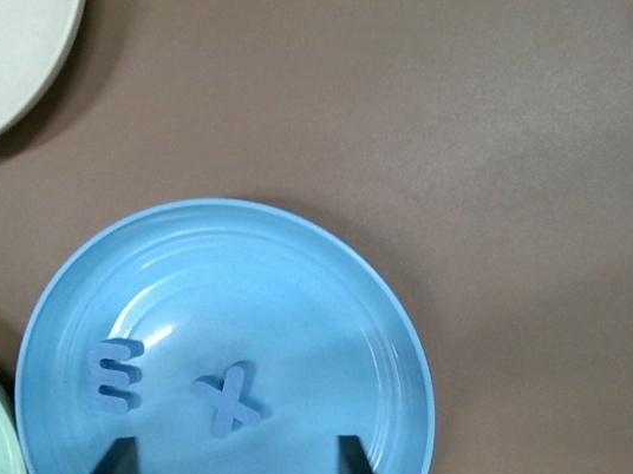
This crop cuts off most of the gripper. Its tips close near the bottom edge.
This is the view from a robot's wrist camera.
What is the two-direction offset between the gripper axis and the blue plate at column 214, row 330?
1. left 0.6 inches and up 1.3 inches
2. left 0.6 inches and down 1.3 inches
1
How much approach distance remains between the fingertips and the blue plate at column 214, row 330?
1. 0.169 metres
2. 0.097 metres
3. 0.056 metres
3
